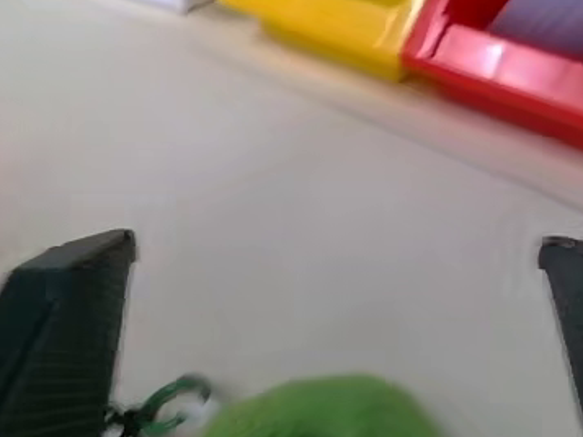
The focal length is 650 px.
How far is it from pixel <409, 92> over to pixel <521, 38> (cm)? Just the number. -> 6.0
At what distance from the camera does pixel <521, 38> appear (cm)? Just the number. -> 31.5
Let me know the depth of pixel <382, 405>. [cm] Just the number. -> 17.4
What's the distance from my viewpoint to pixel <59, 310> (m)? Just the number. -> 0.070
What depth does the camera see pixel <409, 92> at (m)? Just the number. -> 0.342
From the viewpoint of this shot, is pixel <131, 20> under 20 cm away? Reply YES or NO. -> NO
